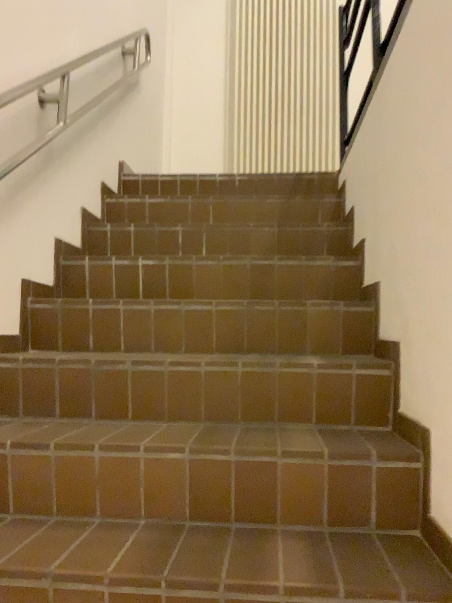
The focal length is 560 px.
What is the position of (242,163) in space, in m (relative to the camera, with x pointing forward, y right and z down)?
(4.07, 0.12, -1.01)

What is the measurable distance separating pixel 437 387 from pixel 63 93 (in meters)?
1.72

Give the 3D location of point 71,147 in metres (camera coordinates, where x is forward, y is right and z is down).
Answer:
(2.22, -0.62, -0.61)

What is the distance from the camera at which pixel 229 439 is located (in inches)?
51.6

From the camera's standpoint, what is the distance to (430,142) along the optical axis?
4.16 ft

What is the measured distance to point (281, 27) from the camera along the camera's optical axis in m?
4.10

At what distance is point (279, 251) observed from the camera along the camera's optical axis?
214 cm

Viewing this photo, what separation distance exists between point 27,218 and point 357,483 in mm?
1310

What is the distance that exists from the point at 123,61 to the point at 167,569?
260 centimetres

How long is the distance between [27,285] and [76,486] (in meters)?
0.78

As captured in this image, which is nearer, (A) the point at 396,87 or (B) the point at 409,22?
(B) the point at 409,22

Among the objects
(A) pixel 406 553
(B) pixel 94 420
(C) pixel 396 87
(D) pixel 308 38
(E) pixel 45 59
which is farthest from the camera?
(D) pixel 308 38

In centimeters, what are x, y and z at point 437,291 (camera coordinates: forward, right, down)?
(117, 45, -2)

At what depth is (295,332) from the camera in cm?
183

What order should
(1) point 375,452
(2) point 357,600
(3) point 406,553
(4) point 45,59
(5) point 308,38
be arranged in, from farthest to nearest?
(5) point 308,38, (4) point 45,59, (1) point 375,452, (3) point 406,553, (2) point 357,600

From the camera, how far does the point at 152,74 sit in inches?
143

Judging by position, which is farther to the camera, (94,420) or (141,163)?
(141,163)

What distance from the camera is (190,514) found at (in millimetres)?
1279

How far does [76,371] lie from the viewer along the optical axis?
1.59 m

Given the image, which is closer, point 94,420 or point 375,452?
point 375,452

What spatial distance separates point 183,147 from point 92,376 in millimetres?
2932

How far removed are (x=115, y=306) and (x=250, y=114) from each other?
2723mm

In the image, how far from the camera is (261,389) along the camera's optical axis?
1.54m
